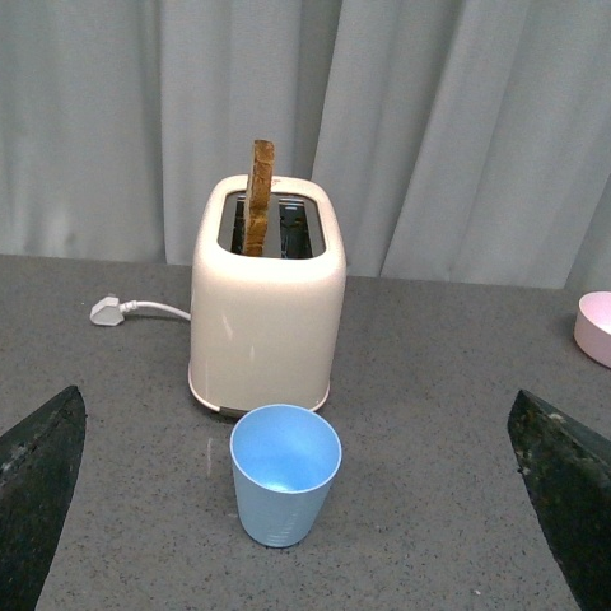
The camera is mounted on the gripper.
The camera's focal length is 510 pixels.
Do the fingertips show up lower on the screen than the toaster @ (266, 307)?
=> yes
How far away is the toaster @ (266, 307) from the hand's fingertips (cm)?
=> 30.4 cm
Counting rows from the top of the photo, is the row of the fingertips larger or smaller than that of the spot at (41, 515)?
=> smaller
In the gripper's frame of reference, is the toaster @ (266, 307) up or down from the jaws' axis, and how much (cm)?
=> down 13.2 cm
